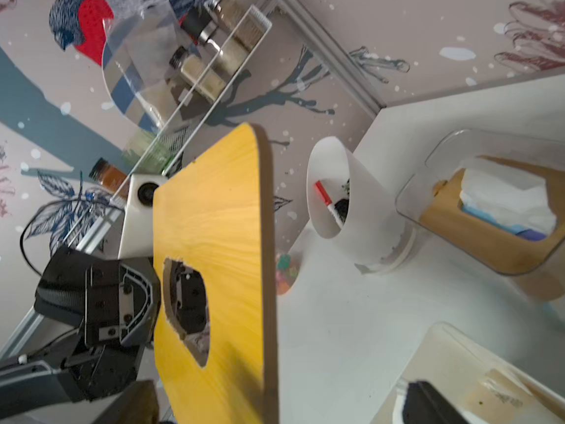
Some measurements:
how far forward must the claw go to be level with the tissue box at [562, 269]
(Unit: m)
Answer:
0.144m.
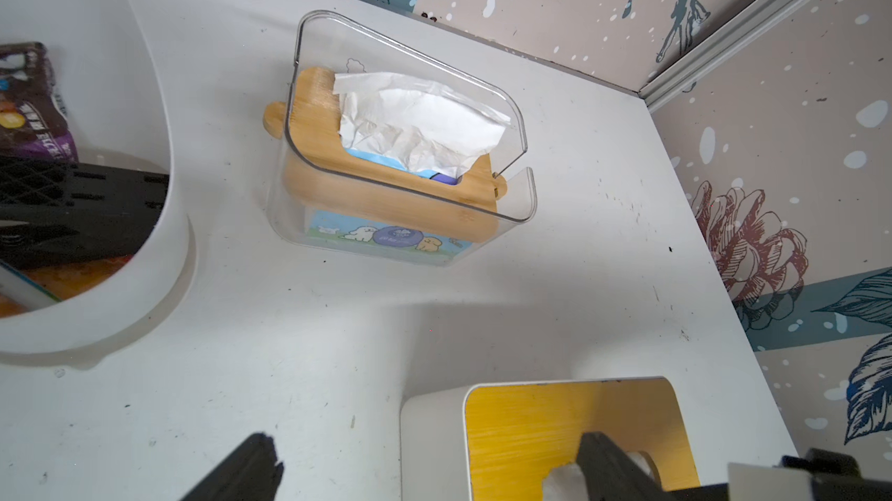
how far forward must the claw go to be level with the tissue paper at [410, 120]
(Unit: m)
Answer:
0.191m.
